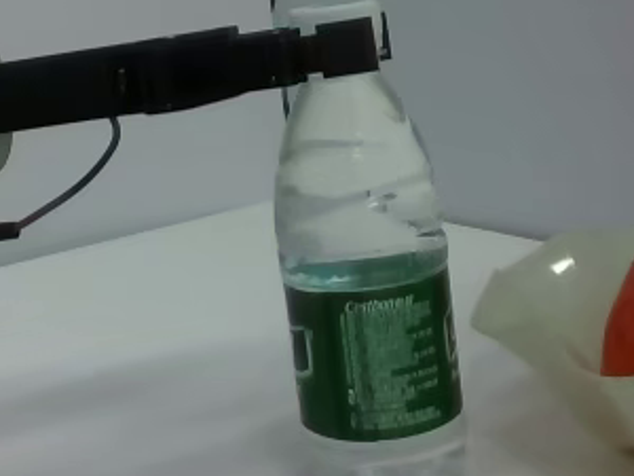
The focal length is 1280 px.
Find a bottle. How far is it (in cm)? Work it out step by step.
Location: (362, 242)
Opposite edges: (288, 303), (446, 284)
Apparent size = sqrt((446 - 288)**2 + (303 - 284)**2) = 159 px
Actual size ~ 5.5 cm
Depth = focal length * actual size / apparent size = 1280 * 5.5 / 159 = 44.3 cm
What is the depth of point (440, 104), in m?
0.853
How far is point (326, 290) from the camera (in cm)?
43.5
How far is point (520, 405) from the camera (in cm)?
53.6
